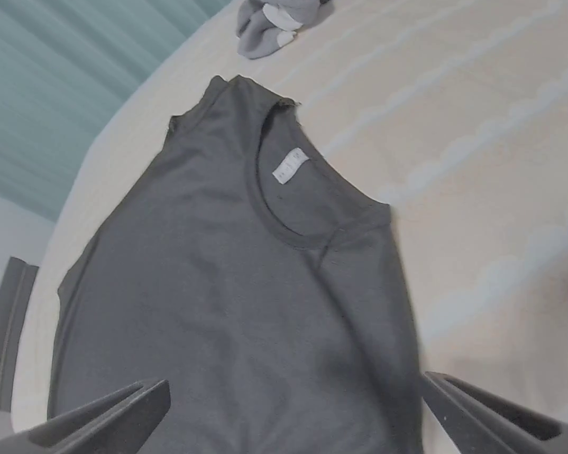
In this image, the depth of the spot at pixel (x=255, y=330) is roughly 17.6 centimetres.
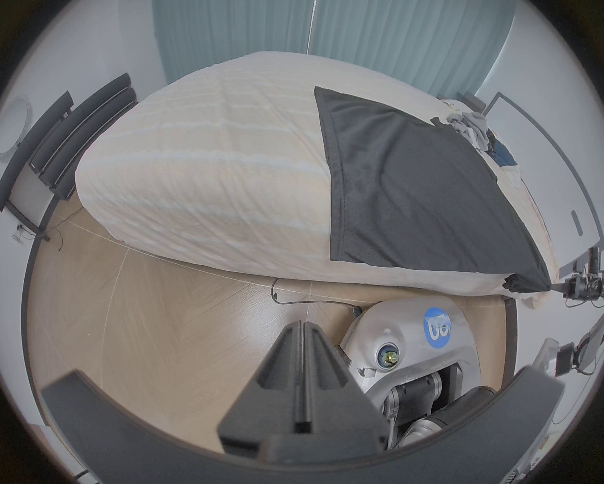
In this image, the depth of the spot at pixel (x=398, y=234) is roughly 21.2 centimetres.
